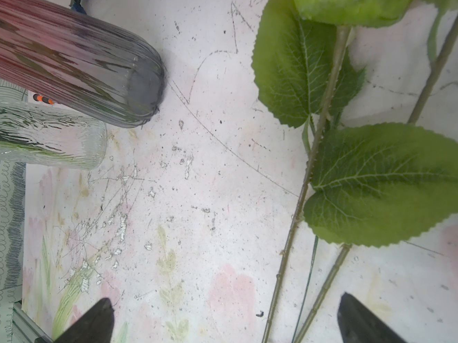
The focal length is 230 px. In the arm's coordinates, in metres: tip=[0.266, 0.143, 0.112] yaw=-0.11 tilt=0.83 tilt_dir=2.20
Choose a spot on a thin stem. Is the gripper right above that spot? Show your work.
Thin stem: at (305, 185)
Going straight down, the gripper lands at: (303, 262)
Error right in the image ≈ 0.009 m
Error up in the image ≈ 0.053 m
Image right, in the arm's axes = (cos(yaw), sin(yaw)) = (cos(-0.11), sin(-0.11)) = (0.994, -0.110)
Image up, in the arm's axes = (-sin(yaw), cos(yaw)) = (0.110, 0.994)
Move = error right · image right + error up · image up = 0.009 · (0.994, -0.110) + 0.053 · (0.110, 0.994) = (0.015, 0.052) m
Goal = tip + move = (0.266, 0.143) + (0.015, 0.052) = (0.281, 0.195) m
Distance to move = √(0.015² + 0.052²) = 0.054 m
Lined up (within 0.02 m)? 0.054 ≥ 0.02, so no
